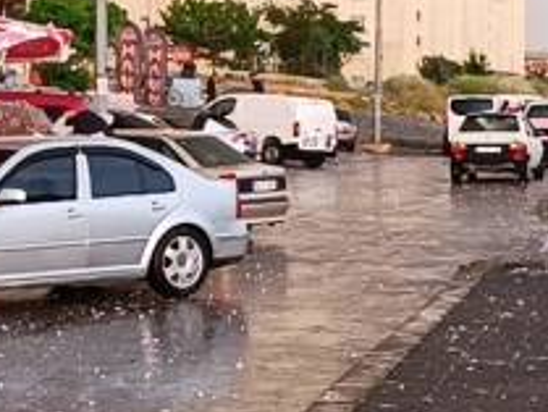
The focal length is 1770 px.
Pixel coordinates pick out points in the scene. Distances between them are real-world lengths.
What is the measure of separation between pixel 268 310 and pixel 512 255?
19.4ft

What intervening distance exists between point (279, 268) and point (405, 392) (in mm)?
8547

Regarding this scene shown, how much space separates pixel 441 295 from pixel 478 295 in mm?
343

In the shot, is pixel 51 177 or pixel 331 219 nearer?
pixel 51 177

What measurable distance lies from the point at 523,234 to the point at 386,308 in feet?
28.5

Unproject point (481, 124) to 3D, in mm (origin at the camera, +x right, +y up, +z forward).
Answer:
(4520, 1772, 38926)

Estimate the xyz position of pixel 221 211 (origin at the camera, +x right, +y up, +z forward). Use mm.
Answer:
(-473, -48, 15927)

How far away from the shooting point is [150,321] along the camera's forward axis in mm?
13987

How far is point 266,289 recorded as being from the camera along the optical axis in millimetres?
16509

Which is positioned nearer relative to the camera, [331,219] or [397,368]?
[397,368]

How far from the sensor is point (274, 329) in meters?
13.6

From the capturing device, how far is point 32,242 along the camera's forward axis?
47.3 ft

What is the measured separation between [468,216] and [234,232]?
11.6 metres

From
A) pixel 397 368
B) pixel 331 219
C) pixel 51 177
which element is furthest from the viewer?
pixel 331 219

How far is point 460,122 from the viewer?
3982cm

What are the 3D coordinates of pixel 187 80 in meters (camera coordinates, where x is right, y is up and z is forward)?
(-3.07, 4.45, 62.69)

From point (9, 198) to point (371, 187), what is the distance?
2223 centimetres

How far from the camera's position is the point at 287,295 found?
1606cm

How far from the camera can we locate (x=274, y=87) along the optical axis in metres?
74.7

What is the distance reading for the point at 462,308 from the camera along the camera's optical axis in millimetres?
14248

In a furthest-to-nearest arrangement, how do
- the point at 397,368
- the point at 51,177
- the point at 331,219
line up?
1. the point at 331,219
2. the point at 51,177
3. the point at 397,368

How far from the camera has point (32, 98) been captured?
31.3m
